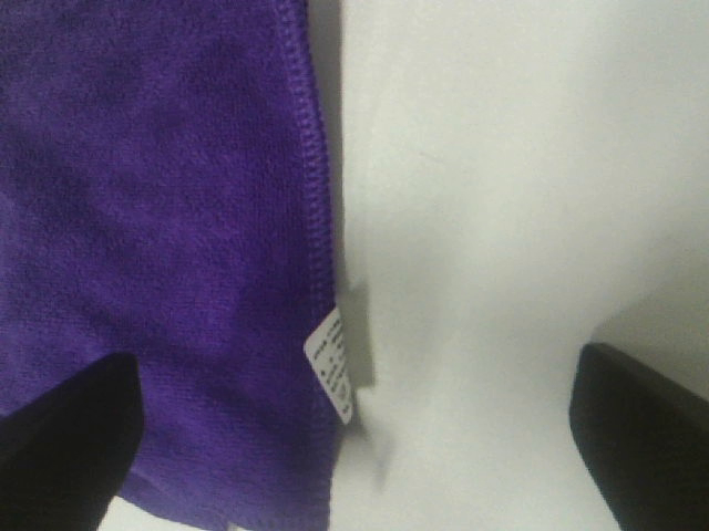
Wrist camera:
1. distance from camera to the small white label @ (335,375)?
Approximately 124 mm
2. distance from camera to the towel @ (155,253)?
Approximately 139 mm
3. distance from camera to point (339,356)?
Approximately 126 mm
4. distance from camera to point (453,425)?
Approximately 126 mm
